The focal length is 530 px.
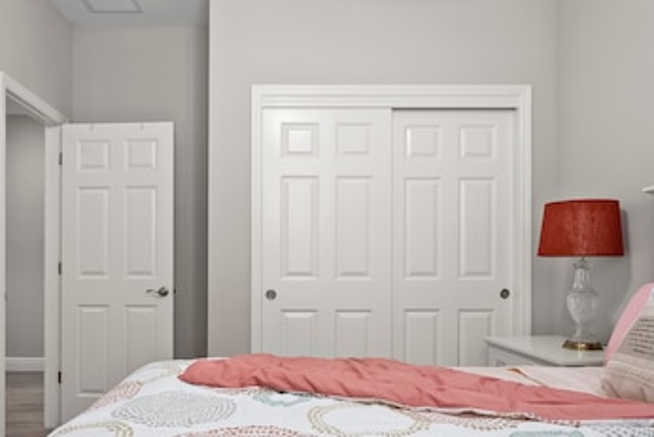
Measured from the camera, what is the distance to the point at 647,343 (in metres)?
1.54

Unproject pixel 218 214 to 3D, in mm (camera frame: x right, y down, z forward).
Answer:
(-680, -18, 3177)

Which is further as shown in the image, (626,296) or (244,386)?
(626,296)

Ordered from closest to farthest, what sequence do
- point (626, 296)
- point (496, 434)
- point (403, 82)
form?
1. point (496, 434)
2. point (626, 296)
3. point (403, 82)

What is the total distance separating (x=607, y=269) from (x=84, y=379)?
3.22 meters

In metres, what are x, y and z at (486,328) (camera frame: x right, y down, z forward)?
(0.94, 0.68, 3.37)

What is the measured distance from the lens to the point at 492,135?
11.4 feet

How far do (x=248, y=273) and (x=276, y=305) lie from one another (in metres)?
0.26

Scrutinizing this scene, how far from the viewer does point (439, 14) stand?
343 centimetres

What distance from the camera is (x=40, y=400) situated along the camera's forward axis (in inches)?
153

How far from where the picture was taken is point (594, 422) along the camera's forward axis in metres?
1.32

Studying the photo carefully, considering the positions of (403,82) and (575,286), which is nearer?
(575,286)

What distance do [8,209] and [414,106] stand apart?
417 centimetres

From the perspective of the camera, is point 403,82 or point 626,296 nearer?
point 626,296

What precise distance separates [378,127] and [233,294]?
1.35 metres

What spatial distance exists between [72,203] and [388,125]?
84.7 inches

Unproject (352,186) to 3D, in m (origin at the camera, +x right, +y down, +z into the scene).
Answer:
(0.13, -0.19, 3.31)

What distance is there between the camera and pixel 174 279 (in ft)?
12.2

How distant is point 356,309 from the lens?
325 cm

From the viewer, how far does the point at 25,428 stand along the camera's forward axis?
3.24 metres

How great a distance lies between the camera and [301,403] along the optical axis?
1.42 metres

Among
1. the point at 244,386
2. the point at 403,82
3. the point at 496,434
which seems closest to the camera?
the point at 496,434

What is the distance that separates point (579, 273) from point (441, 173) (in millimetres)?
962
